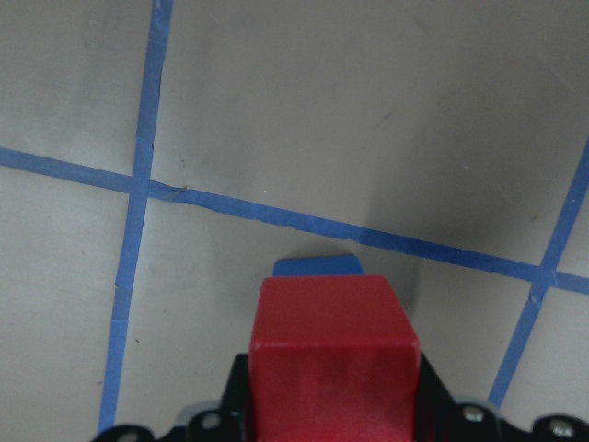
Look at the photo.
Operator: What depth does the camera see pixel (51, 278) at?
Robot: Maybe 9.9 inches.
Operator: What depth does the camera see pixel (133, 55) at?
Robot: Maybe 8.7 inches.
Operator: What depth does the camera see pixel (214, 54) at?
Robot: Maybe 8.7 inches.
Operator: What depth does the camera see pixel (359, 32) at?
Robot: Maybe 8.5 inches.
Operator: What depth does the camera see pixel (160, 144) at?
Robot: Maybe 9.1 inches.
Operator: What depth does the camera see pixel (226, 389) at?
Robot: Maybe 5.1 inches.
